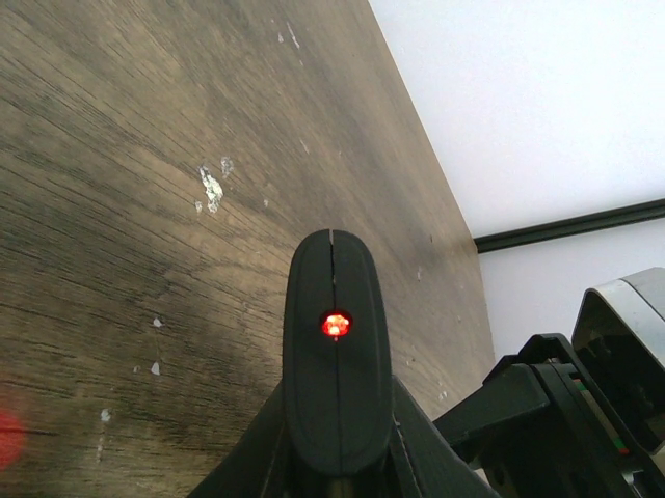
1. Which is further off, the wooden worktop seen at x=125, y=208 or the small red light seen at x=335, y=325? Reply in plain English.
The wooden worktop, it's more distant.
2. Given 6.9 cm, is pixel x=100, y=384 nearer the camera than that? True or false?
false
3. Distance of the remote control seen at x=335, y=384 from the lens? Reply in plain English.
Approximately 5.9 cm.
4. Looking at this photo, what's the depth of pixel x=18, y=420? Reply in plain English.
The depth is 7.6 cm.
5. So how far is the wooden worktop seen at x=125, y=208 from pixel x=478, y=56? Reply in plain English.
Just about 55.8 cm.
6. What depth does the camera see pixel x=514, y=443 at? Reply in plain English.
Roughly 16.7 cm.
